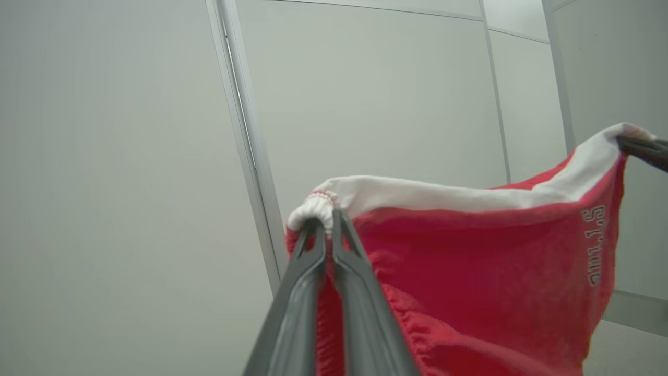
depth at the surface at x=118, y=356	52.1 centimeters
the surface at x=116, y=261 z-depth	52.5 centimeters
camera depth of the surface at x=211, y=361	60.7 centimeters
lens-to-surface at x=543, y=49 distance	100.9 centimeters
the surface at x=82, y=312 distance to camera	49.5 centimeters
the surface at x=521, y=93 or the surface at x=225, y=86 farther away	the surface at x=521, y=93
